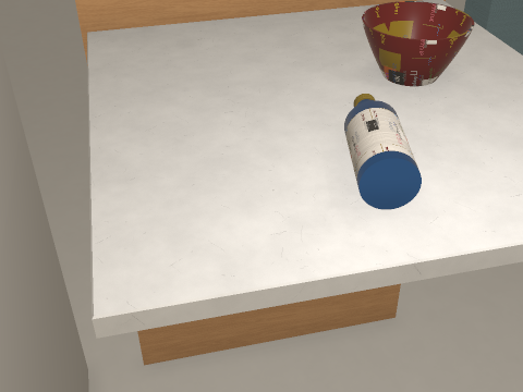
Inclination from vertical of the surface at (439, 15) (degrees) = 19 deg
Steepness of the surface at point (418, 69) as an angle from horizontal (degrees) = 64 deg
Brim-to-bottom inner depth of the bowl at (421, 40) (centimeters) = 8.8 centimeters
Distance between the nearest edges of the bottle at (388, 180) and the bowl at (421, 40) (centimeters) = 11.0 centimeters
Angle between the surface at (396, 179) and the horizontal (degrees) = 90 deg
